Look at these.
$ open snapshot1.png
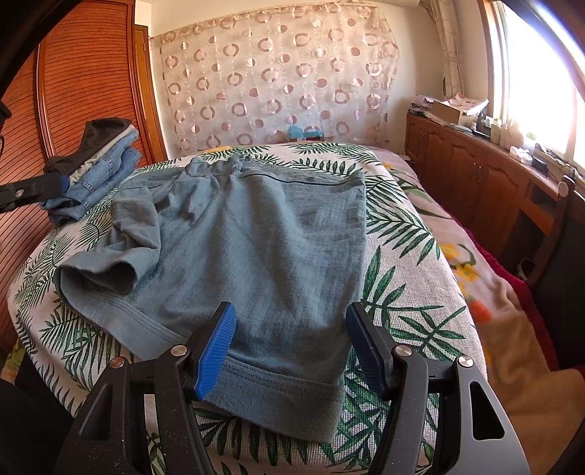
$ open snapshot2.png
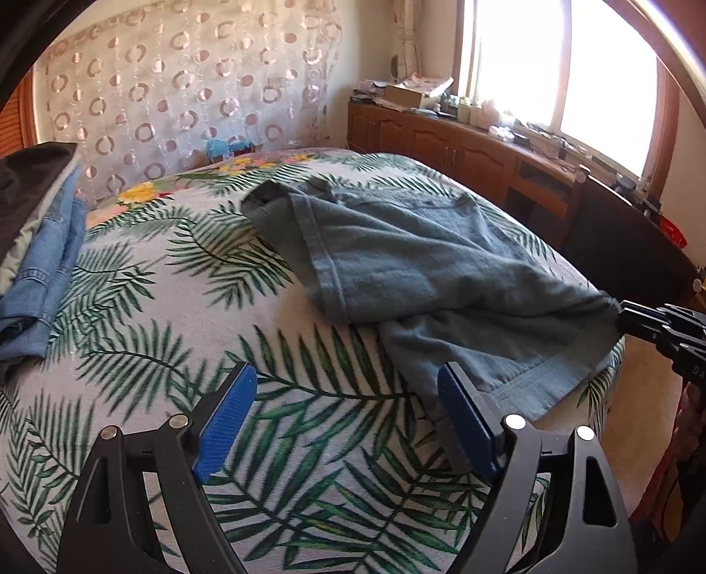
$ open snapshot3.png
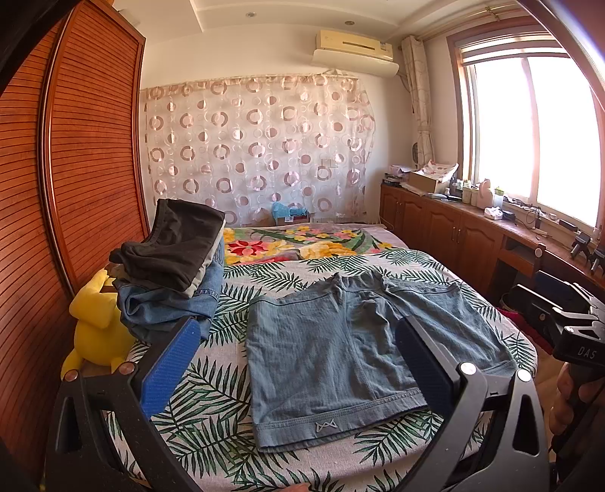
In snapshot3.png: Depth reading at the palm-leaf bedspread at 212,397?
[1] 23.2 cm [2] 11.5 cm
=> 1
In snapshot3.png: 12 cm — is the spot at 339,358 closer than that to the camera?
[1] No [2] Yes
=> 1
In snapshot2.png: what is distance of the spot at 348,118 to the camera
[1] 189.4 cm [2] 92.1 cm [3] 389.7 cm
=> 1
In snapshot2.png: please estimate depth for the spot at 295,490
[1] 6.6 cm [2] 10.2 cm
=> 2
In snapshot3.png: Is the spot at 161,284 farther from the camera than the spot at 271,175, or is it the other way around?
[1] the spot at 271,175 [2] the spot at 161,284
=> 1
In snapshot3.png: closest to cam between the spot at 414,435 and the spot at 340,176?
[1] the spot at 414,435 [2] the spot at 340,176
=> 1
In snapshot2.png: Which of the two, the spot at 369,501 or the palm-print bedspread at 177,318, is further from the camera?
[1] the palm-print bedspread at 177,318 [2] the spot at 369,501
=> 1
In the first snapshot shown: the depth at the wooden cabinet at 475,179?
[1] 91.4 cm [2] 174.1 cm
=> 1
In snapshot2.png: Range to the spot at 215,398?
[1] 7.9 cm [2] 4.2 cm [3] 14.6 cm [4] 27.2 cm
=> 1
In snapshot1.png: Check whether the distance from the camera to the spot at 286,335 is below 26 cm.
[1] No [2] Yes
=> 2
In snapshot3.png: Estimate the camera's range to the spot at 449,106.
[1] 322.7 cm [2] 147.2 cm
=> 2
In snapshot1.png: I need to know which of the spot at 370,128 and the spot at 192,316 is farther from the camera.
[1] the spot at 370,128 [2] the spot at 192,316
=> 1
